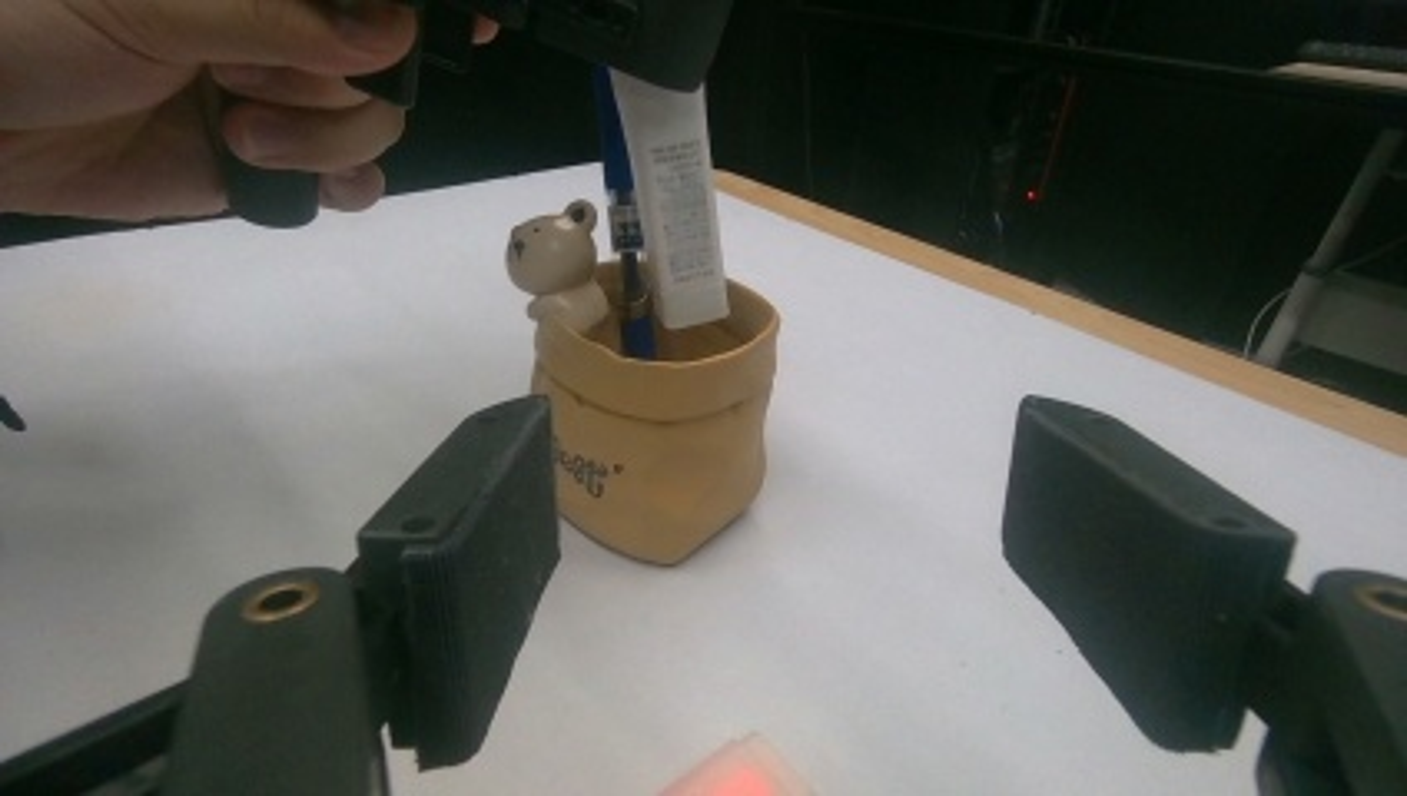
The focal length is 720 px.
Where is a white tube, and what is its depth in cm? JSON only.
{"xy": [662, 114], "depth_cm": 18.3}
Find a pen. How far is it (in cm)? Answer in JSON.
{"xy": [628, 240], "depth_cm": 21.8}
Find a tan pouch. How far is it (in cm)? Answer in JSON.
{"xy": [658, 422], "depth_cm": 20.8}
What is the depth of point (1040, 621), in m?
0.228
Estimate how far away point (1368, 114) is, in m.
0.856
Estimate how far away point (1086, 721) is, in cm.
19.9
